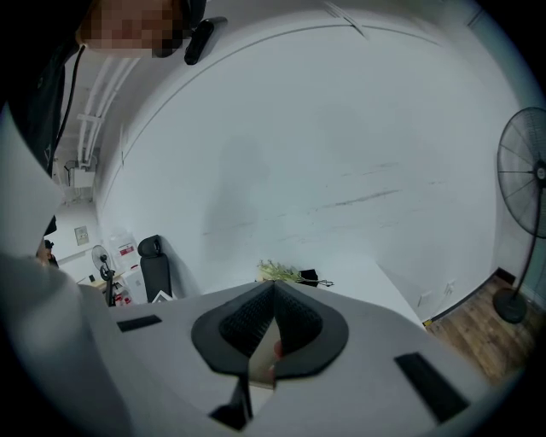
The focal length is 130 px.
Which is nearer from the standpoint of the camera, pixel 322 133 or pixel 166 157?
pixel 322 133

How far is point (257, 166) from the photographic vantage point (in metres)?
0.56

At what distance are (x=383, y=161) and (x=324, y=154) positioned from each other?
0.26 m

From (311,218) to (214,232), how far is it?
524 millimetres

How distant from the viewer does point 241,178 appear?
58.6cm

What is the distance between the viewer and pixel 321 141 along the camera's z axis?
1.538 feet

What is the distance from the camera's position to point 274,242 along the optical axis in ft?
1.97

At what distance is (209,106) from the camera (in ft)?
1.84

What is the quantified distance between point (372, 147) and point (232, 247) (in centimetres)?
81.6

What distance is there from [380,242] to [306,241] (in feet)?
1.12

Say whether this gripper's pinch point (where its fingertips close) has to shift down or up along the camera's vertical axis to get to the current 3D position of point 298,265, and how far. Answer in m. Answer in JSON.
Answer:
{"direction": "down", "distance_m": 0.177}

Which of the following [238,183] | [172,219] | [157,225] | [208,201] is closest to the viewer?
[238,183]

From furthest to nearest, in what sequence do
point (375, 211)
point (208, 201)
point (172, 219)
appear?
point (172, 219) > point (208, 201) > point (375, 211)

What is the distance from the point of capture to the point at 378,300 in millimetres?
314

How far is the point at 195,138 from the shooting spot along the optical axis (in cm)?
61.6

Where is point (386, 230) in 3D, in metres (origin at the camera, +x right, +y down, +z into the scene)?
(0.497, 0.053, 0.458)

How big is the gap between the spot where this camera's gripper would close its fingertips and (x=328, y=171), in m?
0.51

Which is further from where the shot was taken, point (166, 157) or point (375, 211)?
point (166, 157)

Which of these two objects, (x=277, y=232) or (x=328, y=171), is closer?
(x=328, y=171)

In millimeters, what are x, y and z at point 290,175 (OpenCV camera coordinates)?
(71, -181, 528)

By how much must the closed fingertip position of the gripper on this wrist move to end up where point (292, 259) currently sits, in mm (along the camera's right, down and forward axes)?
(94, 142, 486)

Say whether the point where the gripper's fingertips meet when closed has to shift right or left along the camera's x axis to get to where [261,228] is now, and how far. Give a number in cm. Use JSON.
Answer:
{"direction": "left", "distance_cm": 5.1}

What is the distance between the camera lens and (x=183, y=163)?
0.67 meters

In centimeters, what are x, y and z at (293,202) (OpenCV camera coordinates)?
(8.3, -6.6, 54.6)

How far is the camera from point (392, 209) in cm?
43.7

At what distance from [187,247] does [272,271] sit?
636 millimetres

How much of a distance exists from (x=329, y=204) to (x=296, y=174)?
0.19m
